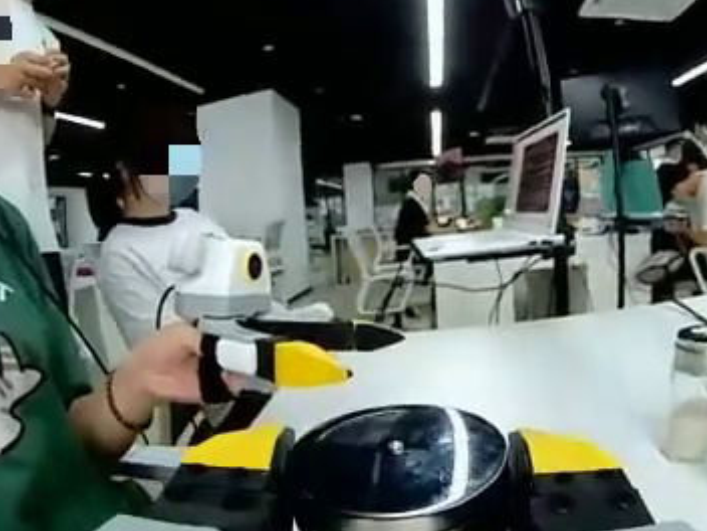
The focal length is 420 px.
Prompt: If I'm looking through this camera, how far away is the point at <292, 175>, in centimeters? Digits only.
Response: 456.4

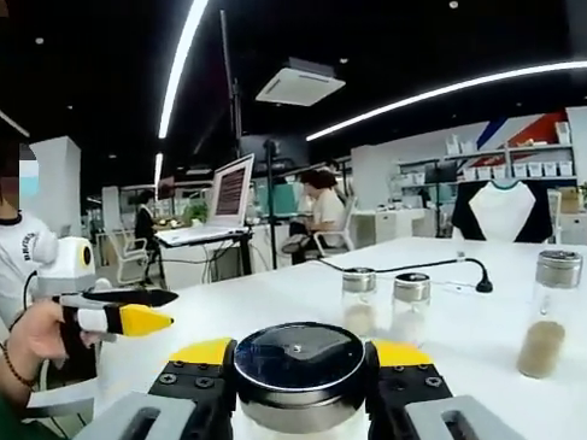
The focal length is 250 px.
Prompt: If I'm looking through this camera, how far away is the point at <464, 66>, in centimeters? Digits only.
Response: 241.3

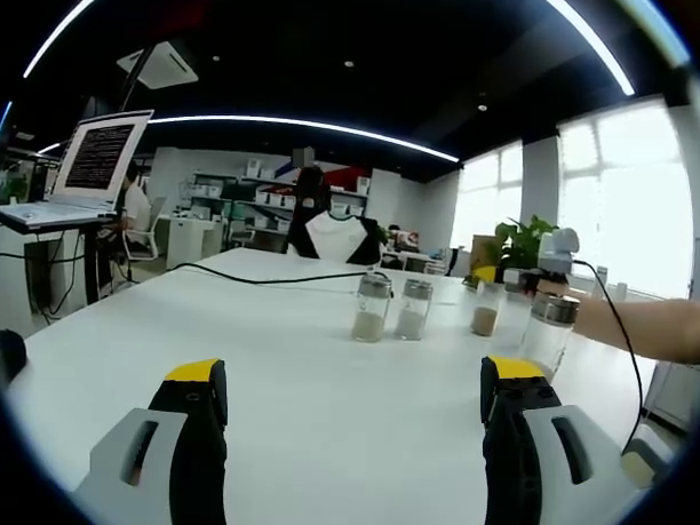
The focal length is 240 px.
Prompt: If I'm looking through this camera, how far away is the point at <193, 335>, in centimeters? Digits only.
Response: 24.1

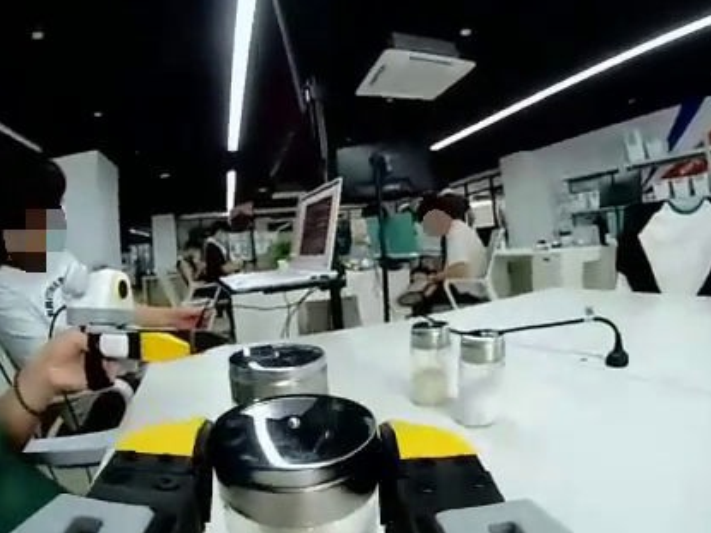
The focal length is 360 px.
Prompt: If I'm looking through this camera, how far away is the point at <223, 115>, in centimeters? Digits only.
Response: 372.3

